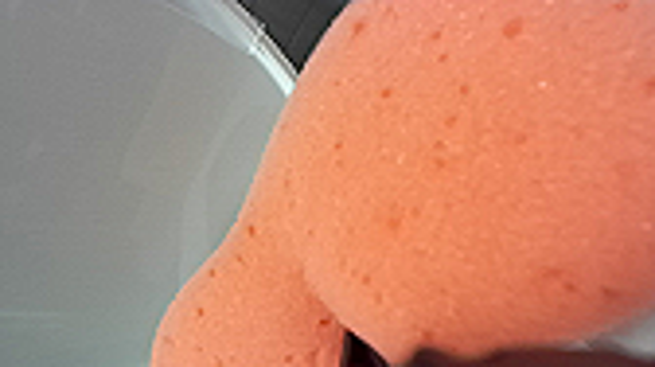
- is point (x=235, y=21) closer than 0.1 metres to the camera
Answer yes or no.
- No
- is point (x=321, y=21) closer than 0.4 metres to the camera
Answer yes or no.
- No
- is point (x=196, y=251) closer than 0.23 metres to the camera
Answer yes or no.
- No
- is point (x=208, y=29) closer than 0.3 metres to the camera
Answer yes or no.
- Yes
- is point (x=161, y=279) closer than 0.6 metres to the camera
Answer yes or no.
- Yes
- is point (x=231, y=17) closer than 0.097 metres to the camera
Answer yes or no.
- No
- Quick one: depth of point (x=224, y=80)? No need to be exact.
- 0.25 metres
